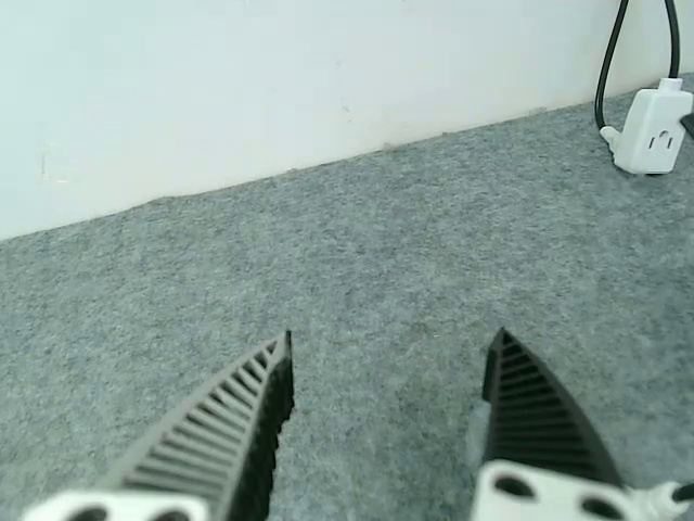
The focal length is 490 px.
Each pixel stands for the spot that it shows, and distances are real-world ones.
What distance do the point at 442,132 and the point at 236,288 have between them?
0.210 meters

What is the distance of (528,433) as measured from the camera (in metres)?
0.089

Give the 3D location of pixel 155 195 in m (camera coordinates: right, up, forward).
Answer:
(-0.152, 0.053, 0.396)

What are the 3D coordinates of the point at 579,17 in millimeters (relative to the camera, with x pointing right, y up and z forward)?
(169, 175, 353)

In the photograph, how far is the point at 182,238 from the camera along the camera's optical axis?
0.360m

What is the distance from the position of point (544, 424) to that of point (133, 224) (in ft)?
1.181

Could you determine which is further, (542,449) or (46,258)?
(46,258)

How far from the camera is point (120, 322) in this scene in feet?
1.023

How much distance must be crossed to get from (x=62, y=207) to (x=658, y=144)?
1.411 ft

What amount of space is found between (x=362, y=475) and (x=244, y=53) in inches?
10.65

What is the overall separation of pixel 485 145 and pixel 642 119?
0.349 ft

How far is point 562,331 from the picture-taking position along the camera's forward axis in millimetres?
256

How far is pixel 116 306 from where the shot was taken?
0.322 m

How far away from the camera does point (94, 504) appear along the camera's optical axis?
0.071 m

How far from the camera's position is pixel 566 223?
30.9cm

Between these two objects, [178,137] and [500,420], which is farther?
[178,137]

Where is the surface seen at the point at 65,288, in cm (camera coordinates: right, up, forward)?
(-19.5, -1.9, 34.4)

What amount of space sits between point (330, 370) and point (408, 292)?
2.64 inches

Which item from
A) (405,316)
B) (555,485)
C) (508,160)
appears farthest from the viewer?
(508,160)

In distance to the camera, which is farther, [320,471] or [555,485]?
[320,471]

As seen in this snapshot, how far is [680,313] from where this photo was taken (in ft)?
0.829

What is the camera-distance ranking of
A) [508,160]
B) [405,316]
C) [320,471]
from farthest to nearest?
[508,160]
[405,316]
[320,471]

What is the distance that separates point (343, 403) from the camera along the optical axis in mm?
248
